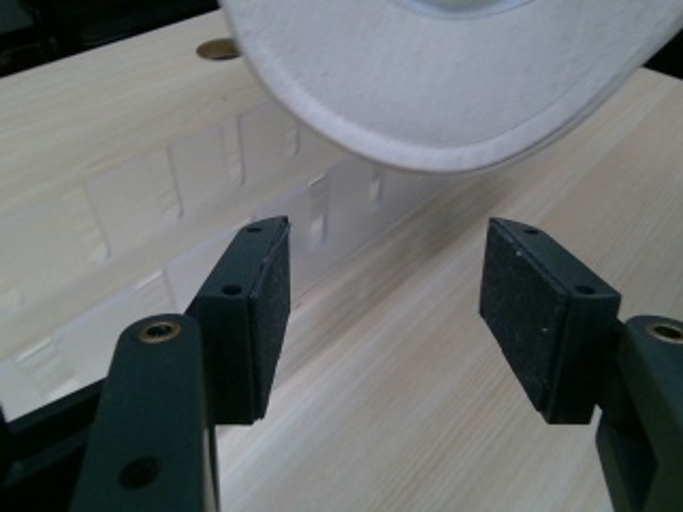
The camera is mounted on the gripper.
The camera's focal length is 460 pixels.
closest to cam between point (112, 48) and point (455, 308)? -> point (455, 308)
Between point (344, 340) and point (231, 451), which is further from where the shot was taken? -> point (344, 340)
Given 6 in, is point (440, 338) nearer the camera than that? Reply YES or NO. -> NO
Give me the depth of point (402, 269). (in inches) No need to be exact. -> 10 in
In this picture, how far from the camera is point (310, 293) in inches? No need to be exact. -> 10 in
